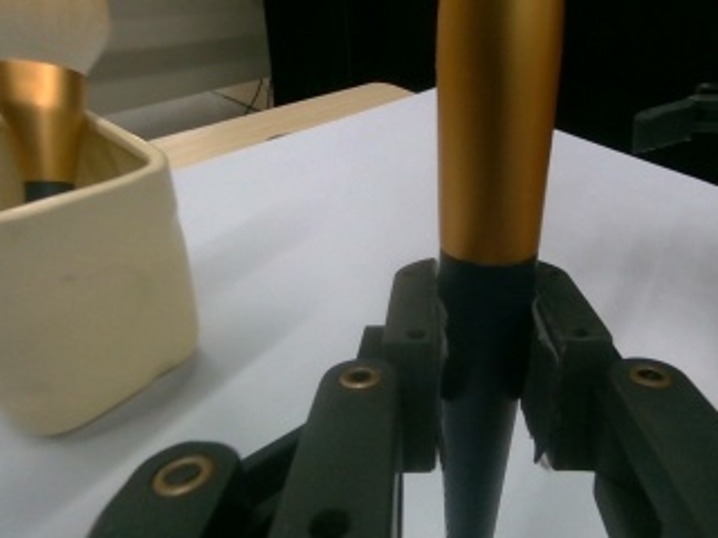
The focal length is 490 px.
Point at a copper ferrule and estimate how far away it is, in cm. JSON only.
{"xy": [39, 88], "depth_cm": 18.8}
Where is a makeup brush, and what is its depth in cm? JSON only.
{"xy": [39, 39], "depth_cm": 18.3}
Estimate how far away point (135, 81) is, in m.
1.43
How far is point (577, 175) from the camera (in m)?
0.50
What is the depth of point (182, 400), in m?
0.23
